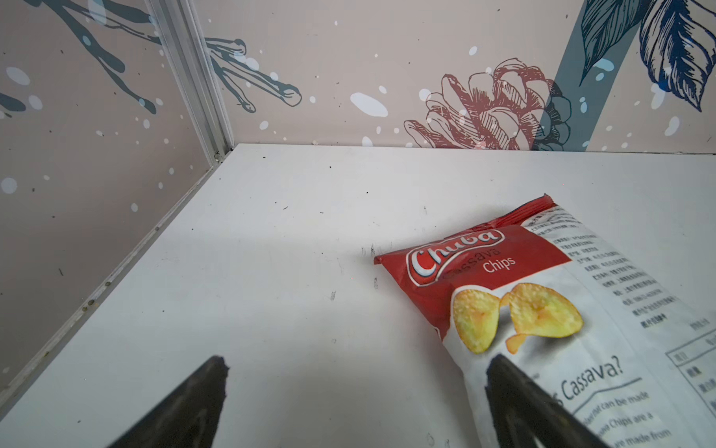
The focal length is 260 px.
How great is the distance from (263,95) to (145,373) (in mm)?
390

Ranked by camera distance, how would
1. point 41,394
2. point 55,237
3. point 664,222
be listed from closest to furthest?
1. point 41,394
2. point 55,237
3. point 664,222

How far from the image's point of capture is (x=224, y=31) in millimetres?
386

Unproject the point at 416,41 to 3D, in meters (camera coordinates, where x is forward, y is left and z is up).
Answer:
(0.380, -0.084, 0.249)

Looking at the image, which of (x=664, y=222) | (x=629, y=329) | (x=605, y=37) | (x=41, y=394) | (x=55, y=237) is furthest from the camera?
(x=605, y=37)

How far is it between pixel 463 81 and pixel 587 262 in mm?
332

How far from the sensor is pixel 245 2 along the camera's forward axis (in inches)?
14.29

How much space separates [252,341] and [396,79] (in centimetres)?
38.7

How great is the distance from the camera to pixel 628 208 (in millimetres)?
315

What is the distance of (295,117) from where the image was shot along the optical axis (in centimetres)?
45.7

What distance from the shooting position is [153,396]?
0.181 meters

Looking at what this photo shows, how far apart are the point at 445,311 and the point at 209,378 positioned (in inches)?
5.02

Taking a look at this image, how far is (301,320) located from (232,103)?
0.392m

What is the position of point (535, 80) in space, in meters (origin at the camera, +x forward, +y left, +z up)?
(0.400, -0.268, 0.204)

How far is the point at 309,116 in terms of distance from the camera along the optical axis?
17.90 inches

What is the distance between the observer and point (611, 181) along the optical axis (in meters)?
0.356

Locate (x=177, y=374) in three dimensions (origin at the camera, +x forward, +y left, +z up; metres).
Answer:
(0.191, 0.129, -0.100)

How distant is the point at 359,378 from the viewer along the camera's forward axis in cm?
18.8

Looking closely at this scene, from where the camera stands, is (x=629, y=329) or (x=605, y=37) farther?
(x=605, y=37)

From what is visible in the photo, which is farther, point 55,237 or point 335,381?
point 55,237

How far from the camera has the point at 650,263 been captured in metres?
0.258

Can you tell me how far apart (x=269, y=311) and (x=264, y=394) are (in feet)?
0.196
